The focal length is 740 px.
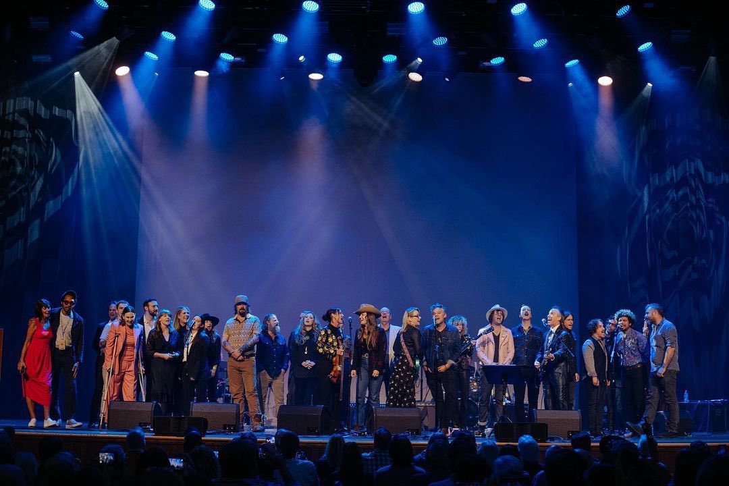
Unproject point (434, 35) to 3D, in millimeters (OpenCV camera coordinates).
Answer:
(1184, -3517, 12586)

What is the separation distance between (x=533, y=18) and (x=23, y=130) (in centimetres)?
934

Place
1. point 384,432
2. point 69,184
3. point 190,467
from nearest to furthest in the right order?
1. point 190,467
2. point 384,432
3. point 69,184

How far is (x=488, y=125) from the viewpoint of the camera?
1526cm

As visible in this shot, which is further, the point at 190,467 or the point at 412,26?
the point at 412,26

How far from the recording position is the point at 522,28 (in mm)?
12359

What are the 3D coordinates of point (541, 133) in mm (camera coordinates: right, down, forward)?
(3614, -2237, 15148)

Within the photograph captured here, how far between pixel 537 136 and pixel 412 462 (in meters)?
10.8

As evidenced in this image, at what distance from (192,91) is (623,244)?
907 cm

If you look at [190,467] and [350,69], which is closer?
[190,467]

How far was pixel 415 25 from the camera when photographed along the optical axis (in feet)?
41.0

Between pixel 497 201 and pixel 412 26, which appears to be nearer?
pixel 412 26

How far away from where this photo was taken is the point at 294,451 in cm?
580

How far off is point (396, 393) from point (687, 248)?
5.81 meters

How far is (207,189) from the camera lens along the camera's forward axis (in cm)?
1524

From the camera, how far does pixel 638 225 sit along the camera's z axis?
44.8 feet

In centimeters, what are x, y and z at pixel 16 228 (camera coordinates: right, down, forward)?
(-631, -26, 1347)

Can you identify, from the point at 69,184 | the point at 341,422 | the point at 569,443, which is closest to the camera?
the point at 569,443

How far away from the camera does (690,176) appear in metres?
13.2

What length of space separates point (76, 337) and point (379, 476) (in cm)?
741

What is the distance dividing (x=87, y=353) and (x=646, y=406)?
33.5 ft

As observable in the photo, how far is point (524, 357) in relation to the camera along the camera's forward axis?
11.9 metres

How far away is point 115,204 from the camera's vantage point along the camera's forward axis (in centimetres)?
1483
